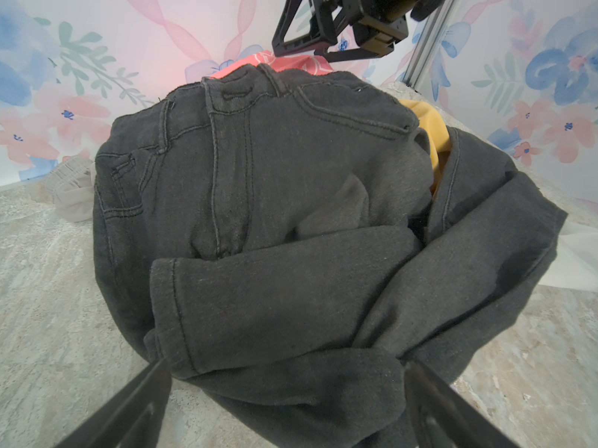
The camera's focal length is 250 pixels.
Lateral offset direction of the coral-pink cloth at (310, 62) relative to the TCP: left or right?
right
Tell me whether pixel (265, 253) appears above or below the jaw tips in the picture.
above
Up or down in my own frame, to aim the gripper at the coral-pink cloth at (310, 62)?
up
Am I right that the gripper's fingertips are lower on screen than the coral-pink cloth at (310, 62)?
yes
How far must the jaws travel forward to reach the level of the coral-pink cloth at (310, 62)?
267 mm
